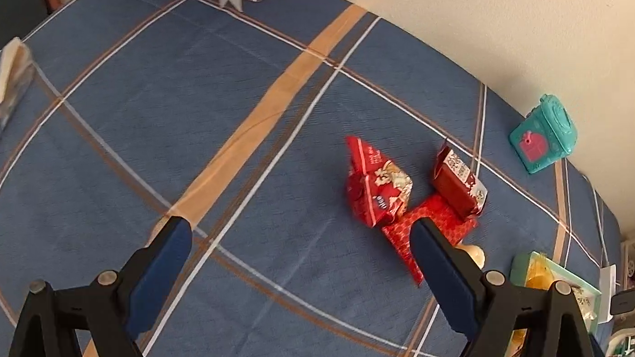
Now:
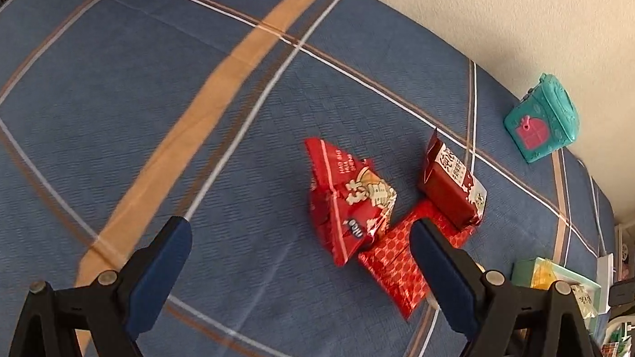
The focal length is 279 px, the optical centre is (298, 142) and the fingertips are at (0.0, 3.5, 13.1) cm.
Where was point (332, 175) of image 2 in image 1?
[365, 164]
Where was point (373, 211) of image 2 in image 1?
[394, 191]
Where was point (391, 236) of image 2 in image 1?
[408, 216]
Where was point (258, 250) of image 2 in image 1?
[304, 222]
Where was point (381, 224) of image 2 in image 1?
[400, 206]
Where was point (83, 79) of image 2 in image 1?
[157, 81]
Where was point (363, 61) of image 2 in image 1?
[390, 82]
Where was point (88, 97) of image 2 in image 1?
[163, 96]
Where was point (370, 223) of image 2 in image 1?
[392, 201]
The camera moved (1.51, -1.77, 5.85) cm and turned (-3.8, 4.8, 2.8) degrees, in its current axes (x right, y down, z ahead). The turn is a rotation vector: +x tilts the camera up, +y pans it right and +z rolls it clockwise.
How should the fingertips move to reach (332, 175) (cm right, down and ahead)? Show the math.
In image 1: (365, 164)
Lens distortion: small
Corrected for the turn = (365, 164) rotated by (3.8, -4.8, -2.8) degrees = (341, 143)
Disparity in y = 143 - 175 = -32 px
Pixels from centre = 143 - 142 = 1 px
Depth = (focal length * move down - pixels from centre * move ahead) / disparity = (279 * (-1.77) - 1 * 5.85) / (-32) = (-493.83 - 5.85) / (-32) = -499.68 / (-32) = 15.6 cm
Right of the camera = (x - centre x) * depth / focal length = (332 - 298) * 15.6 / 279 = 1.9 cm
Down from the camera = (y - centre y) * depth / focal length = (175 - 142) * 15.6 / 279 = 1.8 cm
From the fingertips = (right, down, depth) - fingertips = (1.9, 1.8, 15.6) - (0.0, 3.5, 13.1) = (1.9, -1.7, 2.5) cm
Is that point where the fingertips would close? no
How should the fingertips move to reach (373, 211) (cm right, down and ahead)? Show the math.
In image 1: (394, 191)
Lens distortion: small
Corrected for the turn = (394, 191) rotated by (3.8, -4.8, -2.8) degrees = (370, 167)
Disparity in y = 167 - 211 = -44 px
Pixels from centre = 167 - 142 = 25 px
Depth = (focal length * move down - pixels from centre * move ahead) / disparity = (279 * (-1.77) - 25 * 5.85) / (-44) = (-493.83 - 146.25) / (-44) = -640.08 / (-44) = 14.5 cm
Right of the camera ≈ 4.1 cm
Down from the camera ≈ 3.8 cm
From the fingertips = (right, down, depth) - fingertips = (4.1, 3.8, 14.5) - (0.0, 3.5, 13.1) = (4.1, 0.3, 1.4) cm
Is that point where the fingertips would close? maybe
